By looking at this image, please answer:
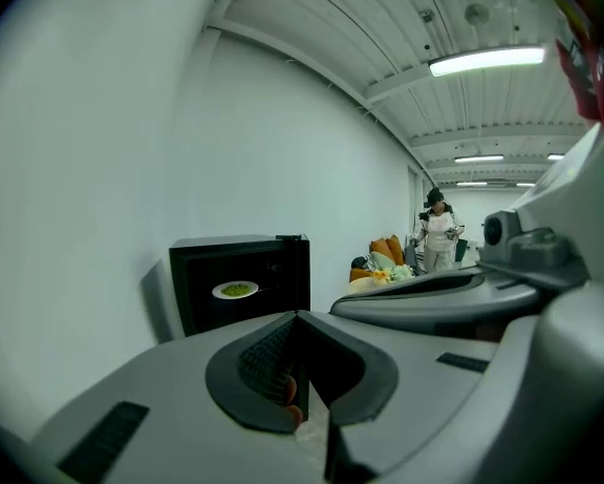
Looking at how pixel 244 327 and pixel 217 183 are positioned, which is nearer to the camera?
pixel 244 327

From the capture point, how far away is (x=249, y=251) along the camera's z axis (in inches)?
17.64

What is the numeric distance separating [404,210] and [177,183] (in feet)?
11.644

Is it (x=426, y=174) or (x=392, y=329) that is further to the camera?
(x=426, y=174)

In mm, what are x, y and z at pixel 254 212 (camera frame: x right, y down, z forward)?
(-324, -199, 1034)

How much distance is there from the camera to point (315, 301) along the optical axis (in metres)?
1.521

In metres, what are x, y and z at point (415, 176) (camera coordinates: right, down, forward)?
(3.190, -1.772, 3.717)

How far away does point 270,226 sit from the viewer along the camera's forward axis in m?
1.124

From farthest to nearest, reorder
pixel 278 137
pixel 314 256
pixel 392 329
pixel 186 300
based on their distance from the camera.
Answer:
pixel 314 256 > pixel 278 137 > pixel 186 300 > pixel 392 329

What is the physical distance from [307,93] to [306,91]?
27 millimetres

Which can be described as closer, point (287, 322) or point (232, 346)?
point (232, 346)

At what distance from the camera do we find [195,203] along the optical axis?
788 millimetres

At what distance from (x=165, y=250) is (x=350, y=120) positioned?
2.271 meters

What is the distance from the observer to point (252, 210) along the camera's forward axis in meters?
1.023

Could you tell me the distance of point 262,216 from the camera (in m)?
1.077

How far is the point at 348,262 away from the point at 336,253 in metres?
0.279

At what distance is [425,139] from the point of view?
241.7cm

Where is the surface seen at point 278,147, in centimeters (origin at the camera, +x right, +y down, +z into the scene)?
(-17.6, -72.7, 109.3)

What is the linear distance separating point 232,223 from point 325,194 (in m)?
0.897

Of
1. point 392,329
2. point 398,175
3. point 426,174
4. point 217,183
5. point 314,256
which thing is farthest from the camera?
point 426,174

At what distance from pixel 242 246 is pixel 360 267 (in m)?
1.646

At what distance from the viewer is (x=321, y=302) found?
158.2 centimetres

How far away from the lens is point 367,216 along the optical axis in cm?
195.9
